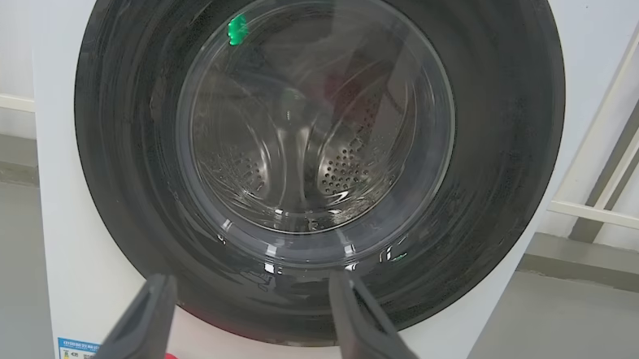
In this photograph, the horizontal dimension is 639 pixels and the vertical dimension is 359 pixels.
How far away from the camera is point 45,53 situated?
35.8cm

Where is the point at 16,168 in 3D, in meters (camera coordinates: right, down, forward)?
(-0.851, -0.036, 1.016)

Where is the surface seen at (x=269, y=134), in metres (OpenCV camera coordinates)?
(-0.057, -0.050, 0.448)

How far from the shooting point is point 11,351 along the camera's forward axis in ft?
1.865

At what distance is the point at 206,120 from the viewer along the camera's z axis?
41.8cm

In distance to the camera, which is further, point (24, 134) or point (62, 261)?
point (24, 134)

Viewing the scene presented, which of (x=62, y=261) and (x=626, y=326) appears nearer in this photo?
(x=62, y=261)

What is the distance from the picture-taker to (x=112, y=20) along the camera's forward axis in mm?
333

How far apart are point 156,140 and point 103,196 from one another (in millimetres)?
80

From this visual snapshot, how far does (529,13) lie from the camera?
0.360 m

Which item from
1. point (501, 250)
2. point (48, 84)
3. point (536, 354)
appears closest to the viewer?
point (48, 84)

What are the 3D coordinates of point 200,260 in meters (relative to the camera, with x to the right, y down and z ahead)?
(-0.134, 0.091, 0.431)

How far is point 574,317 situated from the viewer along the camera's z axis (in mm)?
1151

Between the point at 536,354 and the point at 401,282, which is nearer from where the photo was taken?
the point at 401,282

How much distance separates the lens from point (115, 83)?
356 millimetres

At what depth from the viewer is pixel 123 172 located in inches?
15.25

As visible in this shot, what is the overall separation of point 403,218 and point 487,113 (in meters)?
0.140

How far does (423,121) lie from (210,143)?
0.740ft

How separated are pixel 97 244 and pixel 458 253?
1.328ft

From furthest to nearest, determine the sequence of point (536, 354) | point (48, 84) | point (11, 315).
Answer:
1. point (536, 354)
2. point (11, 315)
3. point (48, 84)

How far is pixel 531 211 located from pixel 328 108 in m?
0.230

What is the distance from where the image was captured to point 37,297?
0.683 m

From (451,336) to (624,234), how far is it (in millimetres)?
1181
